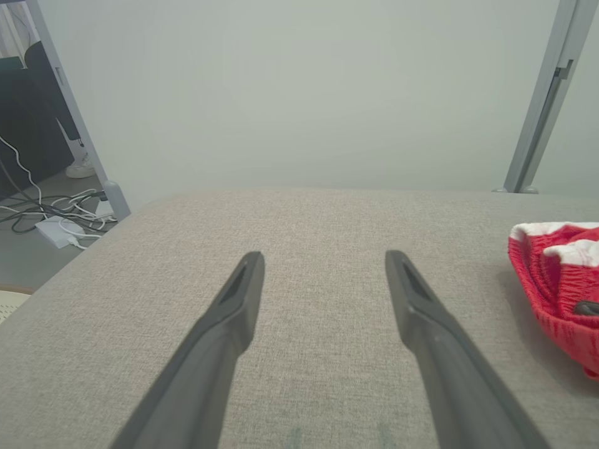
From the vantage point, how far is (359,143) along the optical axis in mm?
653

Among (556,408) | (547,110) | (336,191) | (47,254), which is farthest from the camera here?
(47,254)

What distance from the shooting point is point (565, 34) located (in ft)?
1.613

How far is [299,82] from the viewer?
24.24 inches

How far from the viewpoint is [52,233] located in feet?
3.676

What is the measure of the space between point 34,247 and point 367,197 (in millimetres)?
1234

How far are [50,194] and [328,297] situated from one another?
1626 mm

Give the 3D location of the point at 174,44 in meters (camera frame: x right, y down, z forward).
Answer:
(-0.241, -0.349, 0.620)

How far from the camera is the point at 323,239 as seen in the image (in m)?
0.305

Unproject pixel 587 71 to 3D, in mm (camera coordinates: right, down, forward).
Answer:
(543, -293, 512)

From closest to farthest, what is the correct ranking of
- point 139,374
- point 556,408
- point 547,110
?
point 556,408, point 139,374, point 547,110

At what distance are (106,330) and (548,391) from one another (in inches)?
11.79

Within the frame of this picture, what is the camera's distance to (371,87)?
0.595 meters

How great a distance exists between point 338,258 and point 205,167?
56.4cm

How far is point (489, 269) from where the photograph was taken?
0.791ft

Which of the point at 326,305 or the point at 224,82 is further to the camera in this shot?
the point at 224,82

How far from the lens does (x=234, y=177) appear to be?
750 mm

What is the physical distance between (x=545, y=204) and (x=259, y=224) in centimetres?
34.2

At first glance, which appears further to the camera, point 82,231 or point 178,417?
point 82,231

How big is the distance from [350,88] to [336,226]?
393 mm

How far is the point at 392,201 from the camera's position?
1.215 feet

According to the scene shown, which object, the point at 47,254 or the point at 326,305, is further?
the point at 47,254

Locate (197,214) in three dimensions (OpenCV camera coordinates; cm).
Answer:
(-12.3, -1.2, 38.5)
